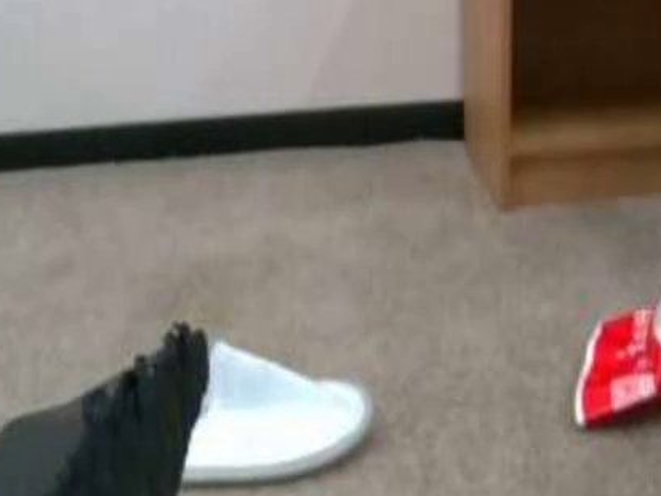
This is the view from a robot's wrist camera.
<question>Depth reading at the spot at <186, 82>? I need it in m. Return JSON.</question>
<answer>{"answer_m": 1.34}</answer>
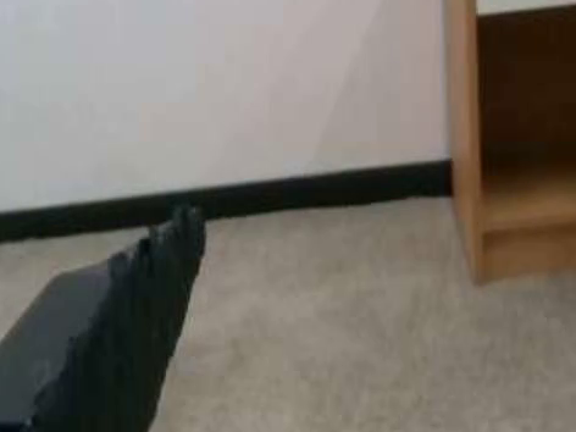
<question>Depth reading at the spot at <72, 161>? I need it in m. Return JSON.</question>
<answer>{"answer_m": 1.19}</answer>
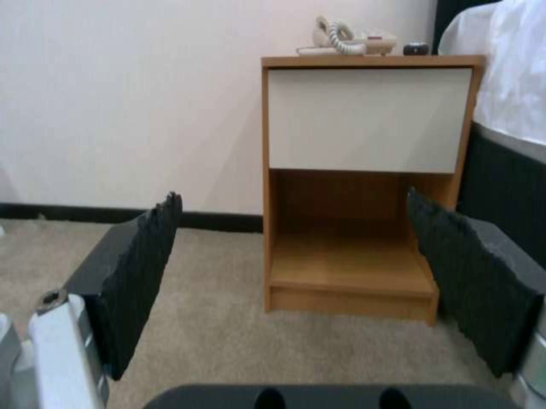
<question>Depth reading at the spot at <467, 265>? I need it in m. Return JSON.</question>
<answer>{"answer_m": 0.09}</answer>
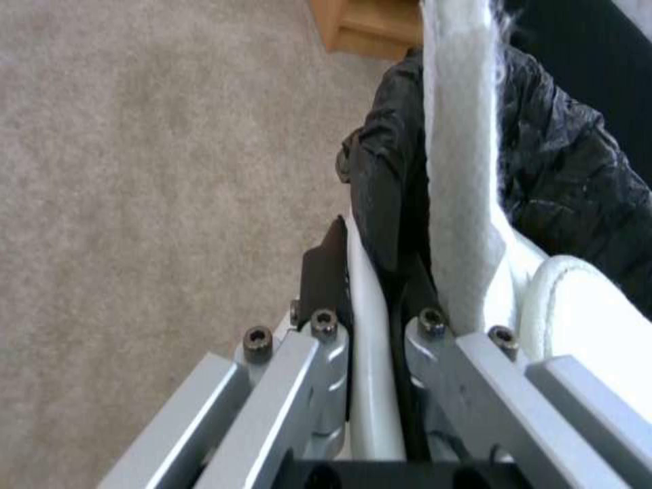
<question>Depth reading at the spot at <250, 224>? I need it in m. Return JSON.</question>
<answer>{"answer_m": 0.53}</answer>
